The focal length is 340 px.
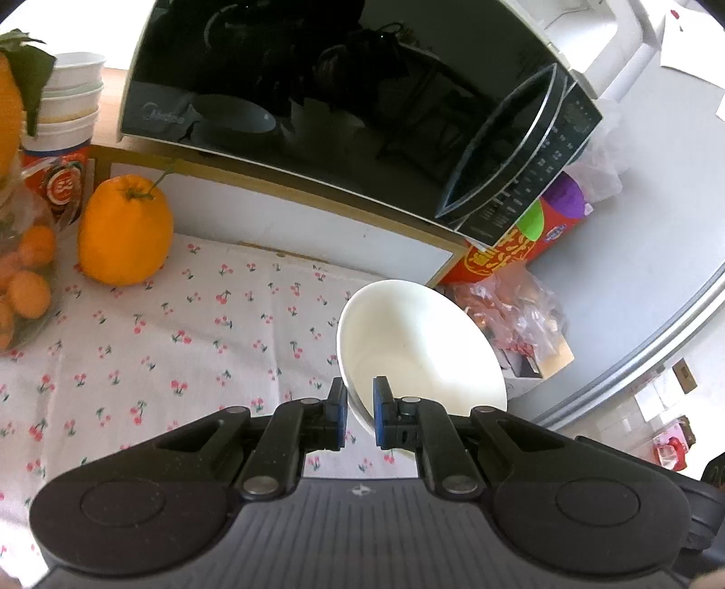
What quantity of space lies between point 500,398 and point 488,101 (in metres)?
0.261

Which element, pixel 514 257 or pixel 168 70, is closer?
pixel 168 70

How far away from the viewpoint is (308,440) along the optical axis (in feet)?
0.320

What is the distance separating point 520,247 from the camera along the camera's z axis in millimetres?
641

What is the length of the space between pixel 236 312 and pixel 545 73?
0.385 metres

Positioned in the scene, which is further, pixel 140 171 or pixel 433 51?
pixel 140 171

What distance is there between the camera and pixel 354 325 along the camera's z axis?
190 mm

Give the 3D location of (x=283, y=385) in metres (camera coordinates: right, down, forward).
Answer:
(-0.066, 0.068, 0.286)

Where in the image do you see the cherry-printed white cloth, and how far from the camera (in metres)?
(190, 344), 0.261 metres

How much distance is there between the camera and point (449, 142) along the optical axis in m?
0.291

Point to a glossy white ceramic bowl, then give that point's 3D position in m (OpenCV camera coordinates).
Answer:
[421, 349], at (0.039, 0.026, 0.213)

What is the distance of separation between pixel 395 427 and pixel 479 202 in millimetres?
318

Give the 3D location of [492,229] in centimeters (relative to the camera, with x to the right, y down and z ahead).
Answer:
(16.4, -9.8, 38.8)

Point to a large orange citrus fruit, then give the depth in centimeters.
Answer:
(124, 231), 20.9 centimeters

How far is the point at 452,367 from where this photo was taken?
0.678 feet

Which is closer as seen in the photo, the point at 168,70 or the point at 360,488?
the point at 360,488

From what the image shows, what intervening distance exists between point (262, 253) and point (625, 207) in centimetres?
73.2

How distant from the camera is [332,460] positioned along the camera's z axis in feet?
0.866

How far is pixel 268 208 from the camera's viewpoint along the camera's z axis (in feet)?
1.159

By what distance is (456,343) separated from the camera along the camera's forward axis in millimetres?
210
